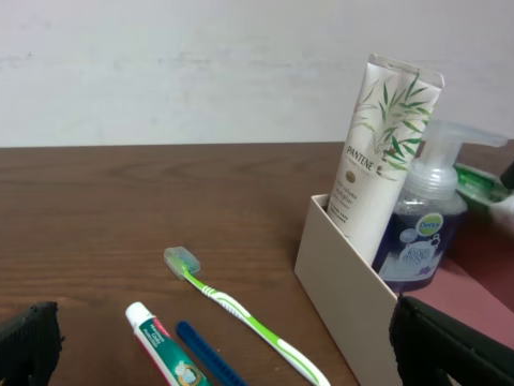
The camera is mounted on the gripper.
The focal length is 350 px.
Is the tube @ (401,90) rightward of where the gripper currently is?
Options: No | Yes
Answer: Yes
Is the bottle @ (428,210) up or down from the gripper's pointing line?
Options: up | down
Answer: down
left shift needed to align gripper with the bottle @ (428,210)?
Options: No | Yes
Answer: No
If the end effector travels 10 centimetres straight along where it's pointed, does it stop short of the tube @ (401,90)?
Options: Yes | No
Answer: Yes
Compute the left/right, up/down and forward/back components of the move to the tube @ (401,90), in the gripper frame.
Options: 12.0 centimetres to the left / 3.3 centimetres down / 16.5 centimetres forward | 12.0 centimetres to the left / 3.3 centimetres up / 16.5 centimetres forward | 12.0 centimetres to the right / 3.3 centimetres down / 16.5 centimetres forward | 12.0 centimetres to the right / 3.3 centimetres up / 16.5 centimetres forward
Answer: 12.0 centimetres to the right / 3.3 centimetres up / 16.5 centimetres forward
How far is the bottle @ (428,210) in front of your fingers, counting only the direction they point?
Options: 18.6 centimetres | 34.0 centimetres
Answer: 18.6 centimetres
